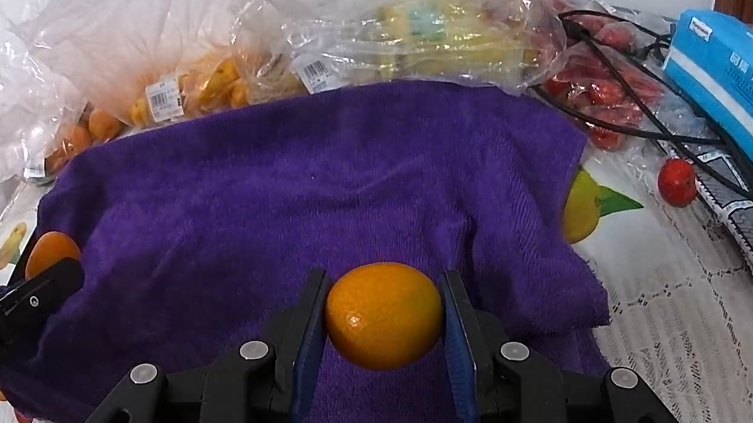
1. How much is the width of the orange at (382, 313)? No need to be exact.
Roughly 3 cm
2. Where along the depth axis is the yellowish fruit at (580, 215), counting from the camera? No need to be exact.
Roughly 17 cm
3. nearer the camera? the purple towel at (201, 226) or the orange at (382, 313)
The orange
